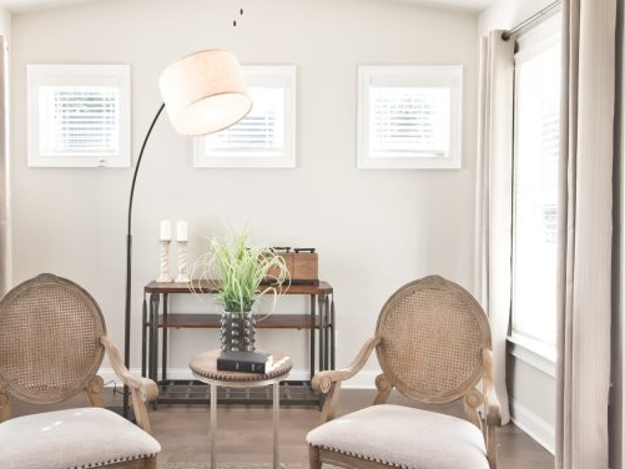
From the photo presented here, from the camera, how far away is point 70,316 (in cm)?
276

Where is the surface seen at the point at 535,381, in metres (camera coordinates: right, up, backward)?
(1.26, -0.84, -3.91)

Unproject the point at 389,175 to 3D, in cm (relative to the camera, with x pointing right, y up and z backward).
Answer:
(53, 42, -465)

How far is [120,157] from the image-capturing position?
4458 mm

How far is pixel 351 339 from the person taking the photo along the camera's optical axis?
4694 mm

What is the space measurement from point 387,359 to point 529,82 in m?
2.06

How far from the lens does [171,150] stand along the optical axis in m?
4.51

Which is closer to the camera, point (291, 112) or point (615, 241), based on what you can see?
point (615, 241)

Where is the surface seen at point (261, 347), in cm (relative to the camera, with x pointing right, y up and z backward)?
(-38, -80, -463)

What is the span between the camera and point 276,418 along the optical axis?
2.83 metres

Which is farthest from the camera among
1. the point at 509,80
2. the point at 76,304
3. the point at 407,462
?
the point at 509,80

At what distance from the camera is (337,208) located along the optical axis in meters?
4.63

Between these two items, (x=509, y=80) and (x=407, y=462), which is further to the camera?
(x=509, y=80)

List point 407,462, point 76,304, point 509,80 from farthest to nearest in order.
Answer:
point 509,80
point 76,304
point 407,462

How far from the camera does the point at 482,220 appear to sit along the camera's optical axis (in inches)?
169

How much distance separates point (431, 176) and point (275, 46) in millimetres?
1428

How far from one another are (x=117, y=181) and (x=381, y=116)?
191 cm

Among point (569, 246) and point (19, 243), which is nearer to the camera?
point (569, 246)

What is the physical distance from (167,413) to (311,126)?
7.10 ft

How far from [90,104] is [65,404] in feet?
6.74

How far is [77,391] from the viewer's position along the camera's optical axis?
9.02 ft

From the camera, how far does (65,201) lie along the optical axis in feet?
14.6

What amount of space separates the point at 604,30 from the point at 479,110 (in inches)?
52.3
